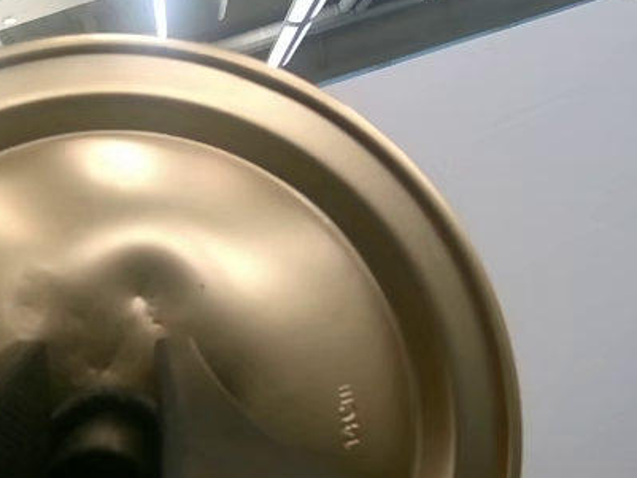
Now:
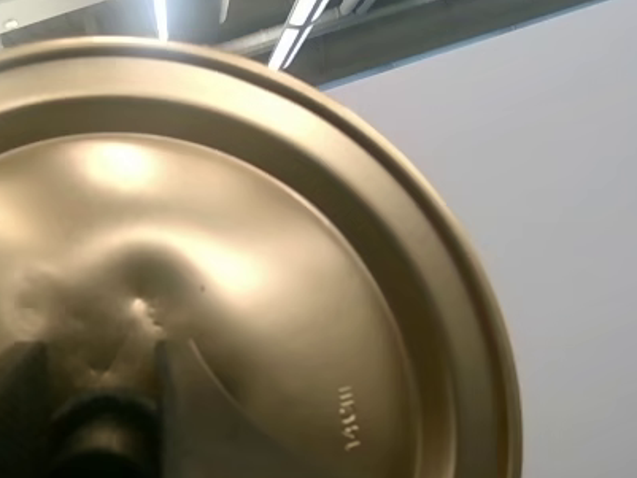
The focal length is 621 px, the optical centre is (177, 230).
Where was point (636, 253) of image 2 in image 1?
[635, 251]
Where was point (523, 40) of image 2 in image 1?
[523, 38]
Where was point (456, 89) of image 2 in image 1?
[456, 87]
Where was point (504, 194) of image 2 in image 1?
[504, 192]
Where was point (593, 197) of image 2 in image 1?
[593, 195]
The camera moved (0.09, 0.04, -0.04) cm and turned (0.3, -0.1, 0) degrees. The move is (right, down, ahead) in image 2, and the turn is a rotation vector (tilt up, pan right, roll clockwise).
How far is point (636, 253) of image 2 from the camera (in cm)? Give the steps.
Match in image 1: (635, 251)
Lens distortion: too large to triangulate
Depth by eye ~ 41.9 cm
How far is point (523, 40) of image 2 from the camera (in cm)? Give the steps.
Match in image 1: (523, 38)
Lens distortion: small
Corrected for the turn = (523, 38) rotated by (-0.3, 0.1, 0) degrees = (524, 41)
Disparity in x = 524 - 523 = 1 px, too small to triangulate
Depth by eye ~ 47.7 cm
